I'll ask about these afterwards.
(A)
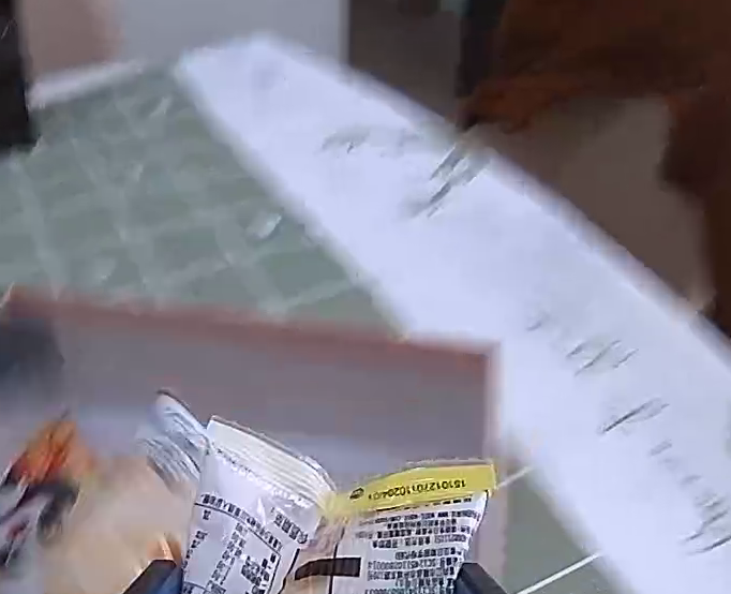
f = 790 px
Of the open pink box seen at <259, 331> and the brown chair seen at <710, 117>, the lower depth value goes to the open pink box.
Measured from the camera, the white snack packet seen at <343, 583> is 0.122 m away.
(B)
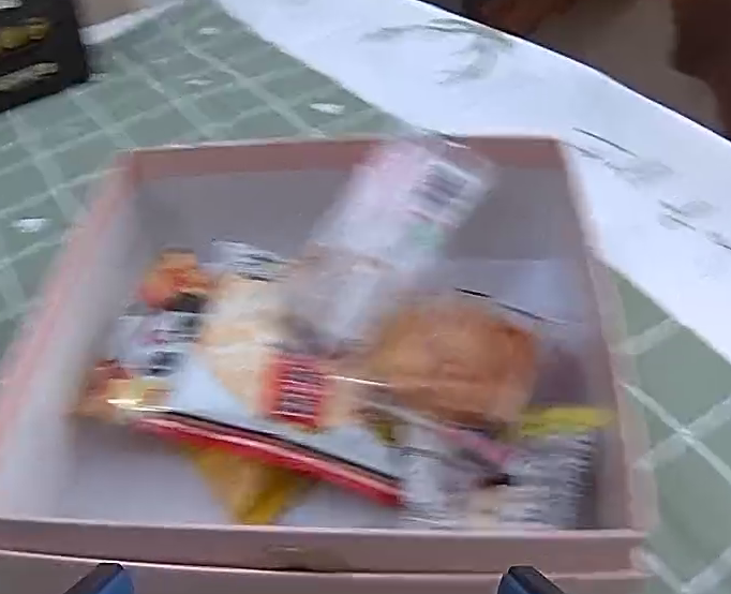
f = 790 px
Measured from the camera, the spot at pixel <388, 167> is 0.323 m away.
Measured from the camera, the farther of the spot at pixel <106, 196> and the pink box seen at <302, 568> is the spot at pixel <106, 196>.
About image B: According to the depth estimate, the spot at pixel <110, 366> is 0.294 m from the camera.
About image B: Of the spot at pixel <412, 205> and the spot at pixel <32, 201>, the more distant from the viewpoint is the spot at pixel <32, 201>.
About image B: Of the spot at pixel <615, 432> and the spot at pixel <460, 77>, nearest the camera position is the spot at pixel <615, 432>.
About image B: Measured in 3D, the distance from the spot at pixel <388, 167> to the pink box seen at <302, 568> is 0.175 m.
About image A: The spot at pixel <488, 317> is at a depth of 0.406 m.
